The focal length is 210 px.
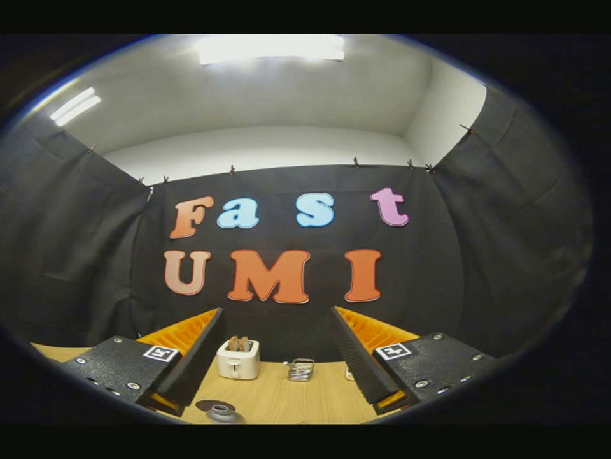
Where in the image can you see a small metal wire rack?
(301, 369)

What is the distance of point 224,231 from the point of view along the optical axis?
0.963 m

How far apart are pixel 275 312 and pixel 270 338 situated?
0.484 ft

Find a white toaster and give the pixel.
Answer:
(238, 360)

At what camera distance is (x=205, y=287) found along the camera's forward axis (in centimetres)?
87.0

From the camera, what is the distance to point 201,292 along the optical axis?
861mm

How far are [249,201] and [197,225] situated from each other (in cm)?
31.4

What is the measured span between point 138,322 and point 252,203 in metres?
0.949

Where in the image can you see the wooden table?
(272, 395)

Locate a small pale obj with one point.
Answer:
(348, 374)

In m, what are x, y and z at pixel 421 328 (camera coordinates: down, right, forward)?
(0.542, 0.602, 0.808)

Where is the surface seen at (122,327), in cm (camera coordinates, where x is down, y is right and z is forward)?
(56.0, -88.3, 61.3)

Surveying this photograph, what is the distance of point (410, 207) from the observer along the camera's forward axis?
1009mm

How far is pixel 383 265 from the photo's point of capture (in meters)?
0.904

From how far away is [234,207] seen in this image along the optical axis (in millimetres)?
1009

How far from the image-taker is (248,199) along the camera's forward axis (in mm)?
1021

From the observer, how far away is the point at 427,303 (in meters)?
0.847

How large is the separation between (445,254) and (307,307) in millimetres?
776
